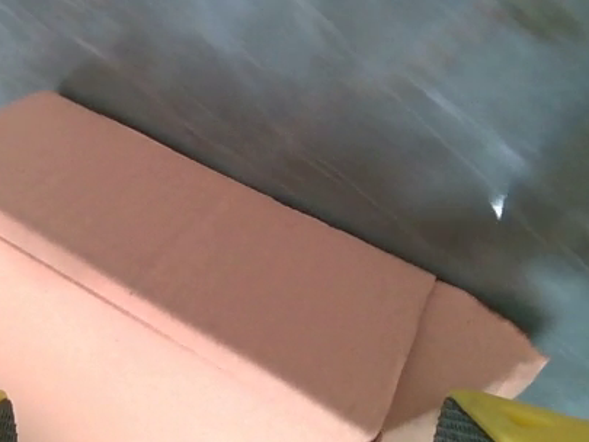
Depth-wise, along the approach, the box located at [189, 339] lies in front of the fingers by 7 millimeters.
